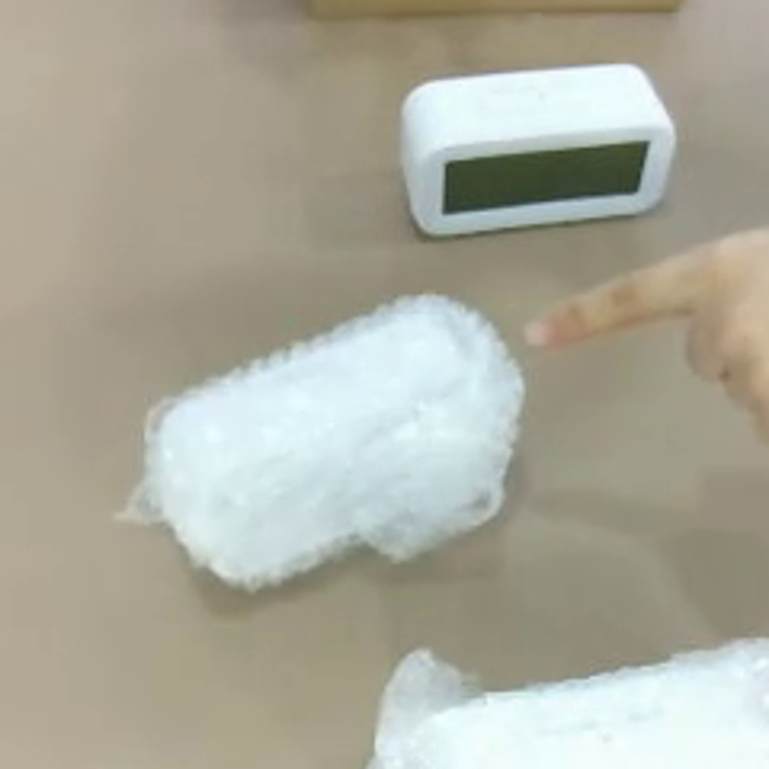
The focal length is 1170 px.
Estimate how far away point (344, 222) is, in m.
0.62
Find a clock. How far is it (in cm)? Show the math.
Position in the image: (530, 145)
Edges: (405, 161), (673, 134)
Span in the image = √((673 − 405)² + (161 − 134)²) = 269 px
Real span ≈ 13.8 cm
Depth = focal length × real span ÷ span in the image = 1170 × 13.8 ÷ 269 = 60.0 cm
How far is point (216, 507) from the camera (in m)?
0.45
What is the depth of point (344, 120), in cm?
65.4
